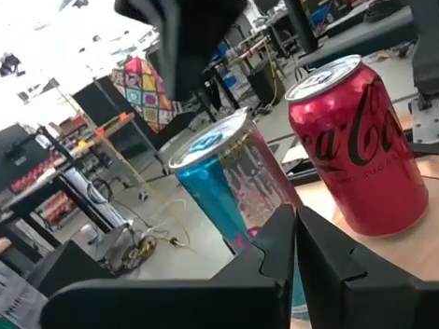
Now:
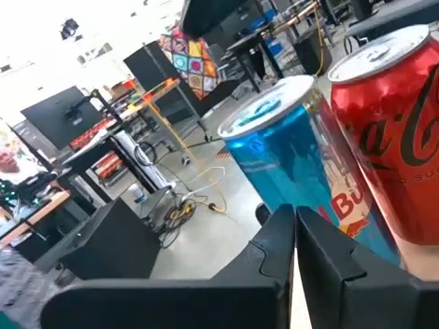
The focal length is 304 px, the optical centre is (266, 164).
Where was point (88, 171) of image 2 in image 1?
[32, 214]
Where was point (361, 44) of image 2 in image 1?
[309, 72]
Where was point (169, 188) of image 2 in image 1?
[126, 226]
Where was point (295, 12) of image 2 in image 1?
[247, 46]
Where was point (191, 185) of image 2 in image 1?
[150, 221]
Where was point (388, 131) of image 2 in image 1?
[337, 138]
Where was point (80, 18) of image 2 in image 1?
[22, 55]
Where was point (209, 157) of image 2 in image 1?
[169, 190]
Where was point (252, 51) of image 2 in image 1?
[207, 84]
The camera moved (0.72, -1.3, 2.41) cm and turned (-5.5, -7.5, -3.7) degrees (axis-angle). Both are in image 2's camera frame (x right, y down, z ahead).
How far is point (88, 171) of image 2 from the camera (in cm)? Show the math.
In image 1: (32, 214)
Lens distortion: small
Corrected for the turn = (32, 214) rotated by (5.5, 7.5, 3.7) degrees = (90, 169)
Disparity in x = 90 − 88 = 2 px, too small to triangulate
Depth ≈ 295.0 cm
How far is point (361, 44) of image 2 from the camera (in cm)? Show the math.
In image 1: (309, 72)
Lens distortion: small
Corrected for the turn = (309, 72) rotated by (5.5, 7.5, 3.7) degrees = (360, 40)
Disparity in y = 40 − 44 = -4 px, too small to triangulate
Depth ≈ 90.3 cm
